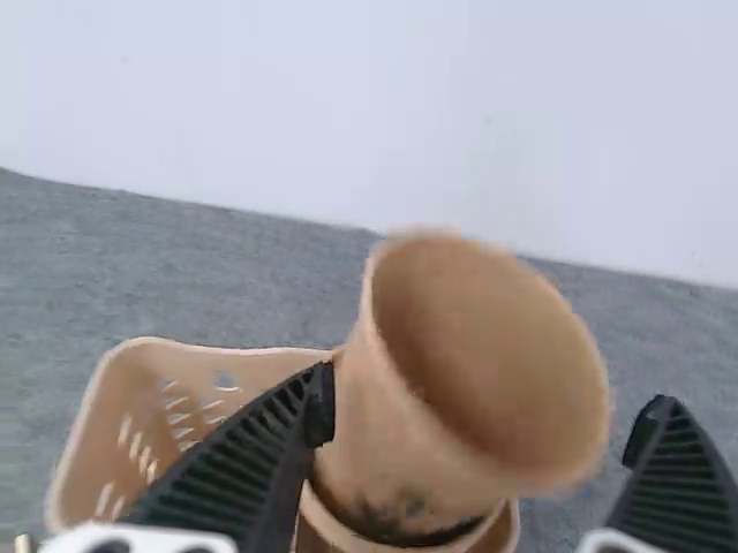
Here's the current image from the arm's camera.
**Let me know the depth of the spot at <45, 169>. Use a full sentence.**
The z-distance from the camera to the spot at <45, 169> is 0.451 m.

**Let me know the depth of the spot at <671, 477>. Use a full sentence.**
The z-distance from the camera to the spot at <671, 477> is 0.088 m.

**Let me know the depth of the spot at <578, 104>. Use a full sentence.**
The z-distance from the camera to the spot at <578, 104> is 0.375 m.

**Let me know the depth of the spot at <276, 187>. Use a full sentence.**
The z-distance from the camera to the spot at <276, 187> is 0.447 m.

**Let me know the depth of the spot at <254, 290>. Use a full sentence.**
The z-distance from the camera to the spot at <254, 290> is 0.409 m.

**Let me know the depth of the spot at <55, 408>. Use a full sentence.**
The z-distance from the camera to the spot at <55, 408> is 0.330 m.

